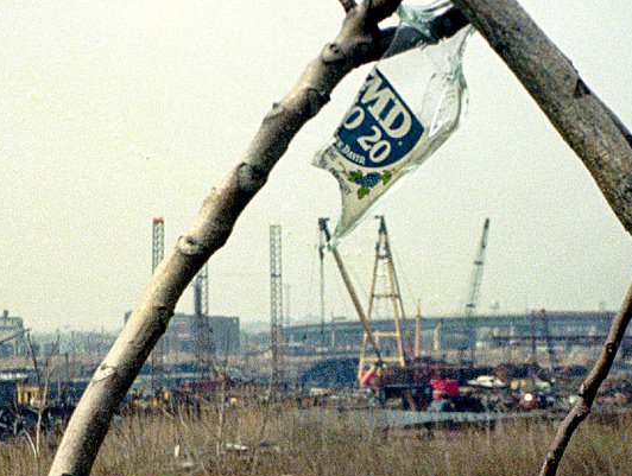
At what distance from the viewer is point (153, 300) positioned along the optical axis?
1.24 meters

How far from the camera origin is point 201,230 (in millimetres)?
1252

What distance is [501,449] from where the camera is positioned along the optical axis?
7849 mm

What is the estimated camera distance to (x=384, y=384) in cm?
2020

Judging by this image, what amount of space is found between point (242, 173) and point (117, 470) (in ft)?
23.1

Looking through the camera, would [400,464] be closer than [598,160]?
No

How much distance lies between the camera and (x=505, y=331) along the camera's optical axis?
48.5 m

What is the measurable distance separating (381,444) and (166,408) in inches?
110

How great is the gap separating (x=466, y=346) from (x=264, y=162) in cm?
3585

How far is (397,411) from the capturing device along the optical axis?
16060mm

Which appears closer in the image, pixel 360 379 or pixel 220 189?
pixel 220 189

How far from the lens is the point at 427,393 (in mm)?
18696

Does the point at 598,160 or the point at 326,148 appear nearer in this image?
the point at 598,160

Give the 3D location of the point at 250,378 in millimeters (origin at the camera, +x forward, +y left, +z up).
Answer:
(14317, 1020, -2179)

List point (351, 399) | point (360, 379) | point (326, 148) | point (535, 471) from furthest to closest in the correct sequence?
point (360, 379) > point (351, 399) > point (535, 471) > point (326, 148)

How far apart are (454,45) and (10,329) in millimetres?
17410

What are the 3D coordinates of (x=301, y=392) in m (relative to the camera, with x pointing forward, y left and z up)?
(14.11, 0.23, -2.37)

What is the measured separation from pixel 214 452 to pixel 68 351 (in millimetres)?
1737

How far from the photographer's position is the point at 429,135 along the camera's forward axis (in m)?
1.51

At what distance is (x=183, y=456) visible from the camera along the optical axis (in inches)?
341

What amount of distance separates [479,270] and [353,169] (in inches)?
1703

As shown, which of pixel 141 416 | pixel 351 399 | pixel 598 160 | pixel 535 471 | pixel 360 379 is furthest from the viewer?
pixel 360 379

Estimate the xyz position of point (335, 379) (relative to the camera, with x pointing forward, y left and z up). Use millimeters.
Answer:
(31781, -681, -4901)
